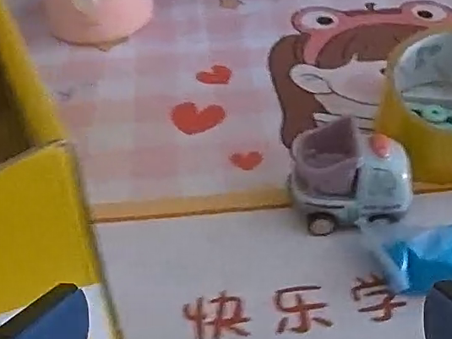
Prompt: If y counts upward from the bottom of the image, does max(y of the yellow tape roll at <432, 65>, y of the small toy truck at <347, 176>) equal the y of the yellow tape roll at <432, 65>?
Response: yes

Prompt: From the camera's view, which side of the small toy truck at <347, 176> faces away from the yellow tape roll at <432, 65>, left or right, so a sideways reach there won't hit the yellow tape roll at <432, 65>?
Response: left

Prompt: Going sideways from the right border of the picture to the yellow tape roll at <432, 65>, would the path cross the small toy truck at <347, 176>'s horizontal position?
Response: no

